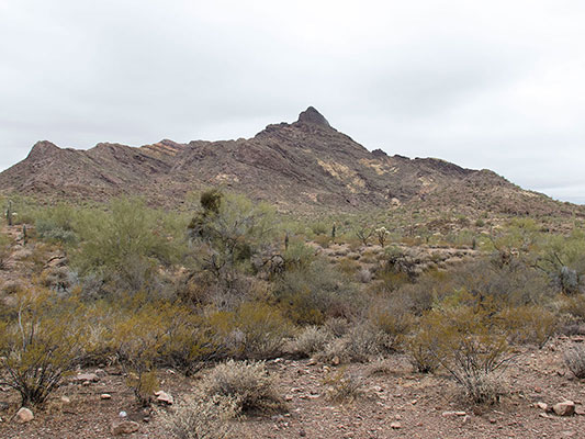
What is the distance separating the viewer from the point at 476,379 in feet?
19.3

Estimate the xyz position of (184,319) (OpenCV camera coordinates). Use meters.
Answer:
(-2.22, 2.08, 8.19)

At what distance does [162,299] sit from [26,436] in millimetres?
6108

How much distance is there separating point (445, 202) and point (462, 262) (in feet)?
110

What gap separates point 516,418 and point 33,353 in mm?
6405

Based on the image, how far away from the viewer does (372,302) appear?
1165cm

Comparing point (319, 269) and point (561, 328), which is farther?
point (319, 269)

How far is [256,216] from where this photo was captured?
1600cm

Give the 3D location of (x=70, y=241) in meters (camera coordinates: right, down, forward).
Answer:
(-12.41, 1.26, 22.17)

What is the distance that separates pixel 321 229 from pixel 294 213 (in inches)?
1162

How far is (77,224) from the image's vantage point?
21.8m

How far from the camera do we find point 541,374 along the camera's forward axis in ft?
22.8

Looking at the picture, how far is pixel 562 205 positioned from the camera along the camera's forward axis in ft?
155

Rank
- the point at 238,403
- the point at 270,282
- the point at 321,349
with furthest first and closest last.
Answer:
the point at 270,282, the point at 321,349, the point at 238,403

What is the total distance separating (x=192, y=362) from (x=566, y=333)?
905 centimetres

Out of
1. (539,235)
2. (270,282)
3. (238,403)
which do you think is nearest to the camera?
(238,403)

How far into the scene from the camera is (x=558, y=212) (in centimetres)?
4346

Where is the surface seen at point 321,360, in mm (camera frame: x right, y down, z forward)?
(596, 2952, 8280)

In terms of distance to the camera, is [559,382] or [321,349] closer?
[559,382]

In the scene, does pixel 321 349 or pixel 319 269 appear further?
pixel 319 269

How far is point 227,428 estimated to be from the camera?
15.2 ft

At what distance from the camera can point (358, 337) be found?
28.3 feet

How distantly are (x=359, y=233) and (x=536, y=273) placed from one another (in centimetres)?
1533
